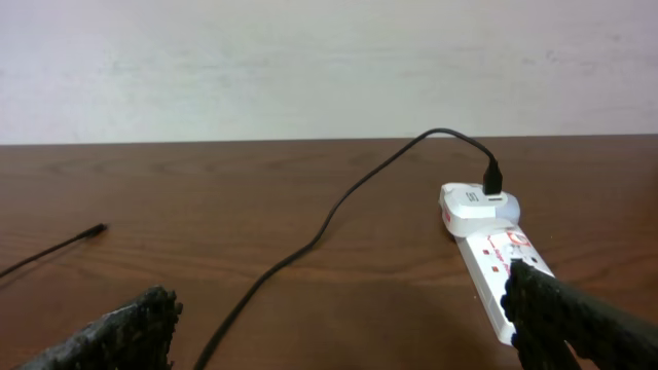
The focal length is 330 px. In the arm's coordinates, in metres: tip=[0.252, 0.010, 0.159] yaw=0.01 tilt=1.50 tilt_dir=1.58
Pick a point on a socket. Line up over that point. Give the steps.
Socket: pixel (490, 268)
Spot straight below the gripper: below the image
Gap right in the image ≈ 0.140 m
Gap up in the image ≈ 0.152 m
Image right, in the arm's axes = (cos(yaw), sin(yaw)) = (cos(0.01), sin(0.01)) = (1.000, 0.010)
Image up, in the arm's axes = (-sin(yaw), cos(yaw)) = (-0.010, 1.000)
Move = gap right · image right + gap up · image up = 0.140 · (1.000, 0.010) + 0.152 · (-0.010, 1.000) = (0.138, 0.153) m
New position = tip + move = (0.252, 0.010) + (0.138, 0.153) = (0.390, 0.163) m
Distance to move = √(0.138² + 0.153²) = 0.206 m
Already lined up (within 0.02 m)? 0.206 ≥ 0.02, so no
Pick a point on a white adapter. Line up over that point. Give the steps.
White adapter: pixel (473, 206)
Spot straight below the gripper: below the image
Gap right in the image ≈ 0.138 m
Gap up in the image ≈ 0.202 m
Image right, in the arm's axes = (cos(yaw), sin(yaw)) = (cos(0.01), sin(0.01)) = (1.000, 0.010)
Image up, in the arm's axes = (-sin(yaw), cos(yaw)) = (-0.010, 1.000)
Move = gap right · image right + gap up · image up = 0.138 · (1.000, 0.010) + 0.202 · (-0.010, 1.000) = (0.136, 0.203) m
New position = tip + move = (0.252, 0.010) + (0.136, 0.203) = (0.388, 0.213) m
Distance to move = √(0.136² + 0.203²) = 0.244 m
Already lined up (within 0.02 m)? 0.244 ≥ 0.02, so no
